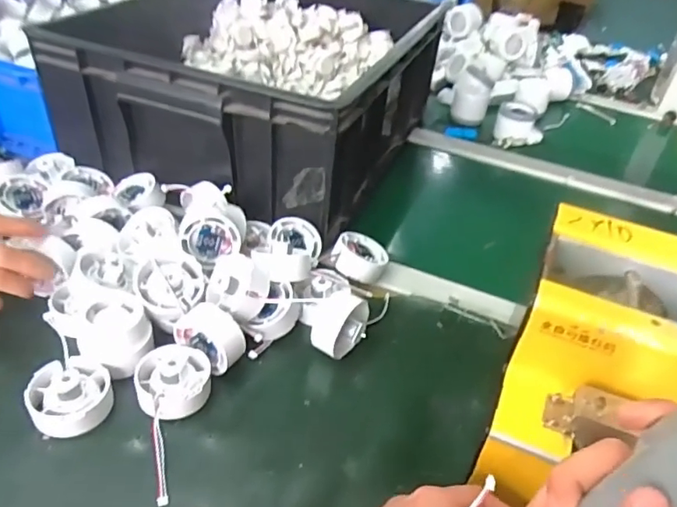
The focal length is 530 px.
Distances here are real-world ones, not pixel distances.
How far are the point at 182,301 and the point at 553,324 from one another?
11.40 inches

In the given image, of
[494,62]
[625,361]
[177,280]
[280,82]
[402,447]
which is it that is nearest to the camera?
[625,361]

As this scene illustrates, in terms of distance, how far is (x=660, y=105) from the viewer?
0.985 metres

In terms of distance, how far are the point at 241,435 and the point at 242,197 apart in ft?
0.885

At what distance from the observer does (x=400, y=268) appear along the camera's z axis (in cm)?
55.5

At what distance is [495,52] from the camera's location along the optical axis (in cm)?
99.7

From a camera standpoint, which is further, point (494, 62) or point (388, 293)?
point (494, 62)

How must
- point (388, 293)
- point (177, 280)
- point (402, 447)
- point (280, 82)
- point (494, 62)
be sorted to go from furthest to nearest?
point (494, 62)
point (280, 82)
point (388, 293)
point (177, 280)
point (402, 447)

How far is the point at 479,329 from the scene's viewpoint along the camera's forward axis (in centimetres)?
49.8

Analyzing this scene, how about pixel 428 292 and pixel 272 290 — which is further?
pixel 428 292

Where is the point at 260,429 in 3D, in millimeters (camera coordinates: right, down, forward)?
(-59, 135, 410)

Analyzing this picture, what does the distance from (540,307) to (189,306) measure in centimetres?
27.7

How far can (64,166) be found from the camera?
2.022 feet

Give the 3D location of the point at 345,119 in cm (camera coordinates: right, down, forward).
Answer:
(0.7, -12.4, 49.6)

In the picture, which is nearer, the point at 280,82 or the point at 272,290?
the point at 272,290

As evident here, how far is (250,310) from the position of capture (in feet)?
1.469

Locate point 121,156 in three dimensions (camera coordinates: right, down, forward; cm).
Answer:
(-24.7, -11.1, 61.7)

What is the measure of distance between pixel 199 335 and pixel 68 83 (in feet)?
1.067

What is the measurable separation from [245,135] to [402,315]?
0.798ft

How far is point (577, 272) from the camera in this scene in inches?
15.50

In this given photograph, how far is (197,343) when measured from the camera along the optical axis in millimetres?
432

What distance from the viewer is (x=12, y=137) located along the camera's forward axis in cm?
68.2

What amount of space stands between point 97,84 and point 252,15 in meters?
0.299
